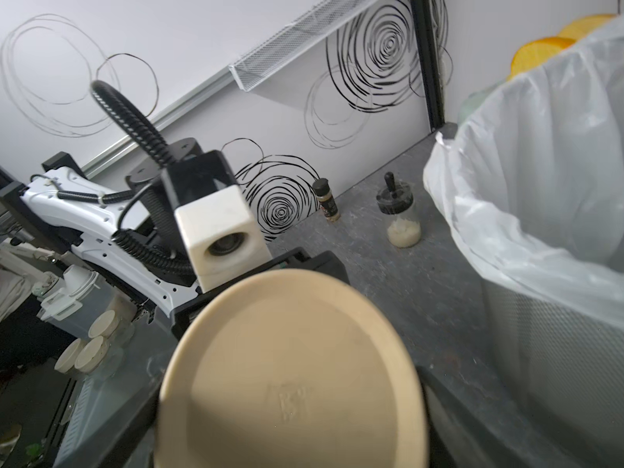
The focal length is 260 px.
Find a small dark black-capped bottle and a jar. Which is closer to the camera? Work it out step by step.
Small dark black-capped bottle: pixel (319, 186), depth ≈ 63.7 cm
Jar: pixel (395, 199), depth ≈ 46.8 cm
Depths: 46.8 < 63.7
Answer: jar
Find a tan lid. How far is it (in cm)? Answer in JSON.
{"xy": [65, 363], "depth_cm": 67.3}
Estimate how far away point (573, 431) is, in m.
0.239
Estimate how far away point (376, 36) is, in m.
0.661
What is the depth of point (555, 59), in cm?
22.5
